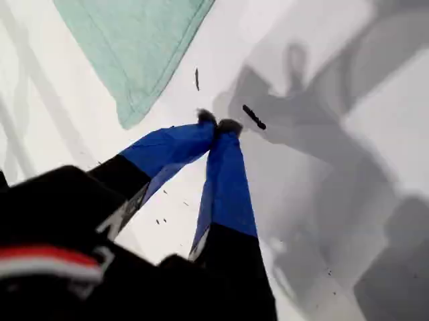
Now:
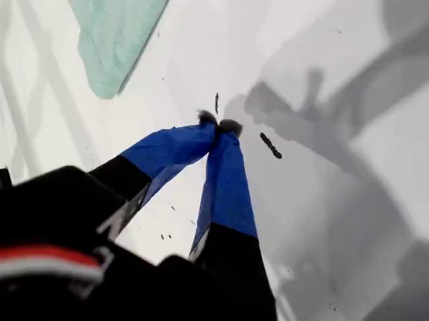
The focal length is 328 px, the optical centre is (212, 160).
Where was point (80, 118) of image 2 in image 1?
[68, 112]
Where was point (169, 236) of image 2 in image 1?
[164, 220]
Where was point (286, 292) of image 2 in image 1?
[280, 264]
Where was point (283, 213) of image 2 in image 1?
[272, 187]
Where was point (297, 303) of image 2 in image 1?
[292, 274]
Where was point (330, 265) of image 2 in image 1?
[321, 233]
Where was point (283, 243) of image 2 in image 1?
[274, 217]
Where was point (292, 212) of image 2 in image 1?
[281, 185]
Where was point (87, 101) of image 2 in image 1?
[74, 95]
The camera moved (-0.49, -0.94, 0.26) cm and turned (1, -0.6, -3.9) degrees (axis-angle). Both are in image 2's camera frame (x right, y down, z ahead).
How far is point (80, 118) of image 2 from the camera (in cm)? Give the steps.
Match in image 1: (68, 112)
Lens distortion: small
With the camera's turn undone = (68, 112) rotated by (-1, 0.6, 3.9) degrees = (76, 109)
Disparity in y = 109 - 118 = -9 px, too small to triangulate
Estimated depth ~ 34.4 cm
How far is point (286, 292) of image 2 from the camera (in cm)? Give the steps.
Match in image 1: (280, 264)
Lens distortion: small
With the camera's turn undone = (280, 264) rotated by (-1, 0.6, 3.9) degrees = (277, 275)
Disparity in y = 275 - 292 = -17 px
Pixels from centre = 275 - 160 = 115 px
Depth = (focal length * move down - pixels from centre * move ahead) / disparity = (328 * (-0.94) - 115 * 0.26) / (-17) = (-308.32 - 29.9) / (-17) = -338.22 / (-17) = 19.9 cm
